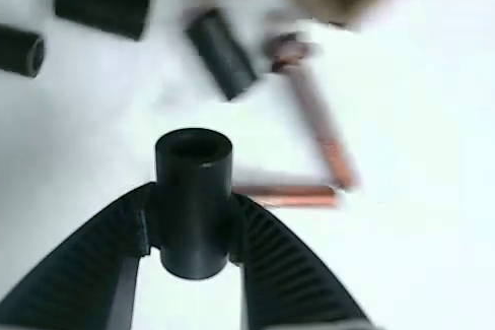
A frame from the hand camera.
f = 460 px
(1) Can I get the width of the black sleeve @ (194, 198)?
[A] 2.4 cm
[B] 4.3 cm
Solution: A
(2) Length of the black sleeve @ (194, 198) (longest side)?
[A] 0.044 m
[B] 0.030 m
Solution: A
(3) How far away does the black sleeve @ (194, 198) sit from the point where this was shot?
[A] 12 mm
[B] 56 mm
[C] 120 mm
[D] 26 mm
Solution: C
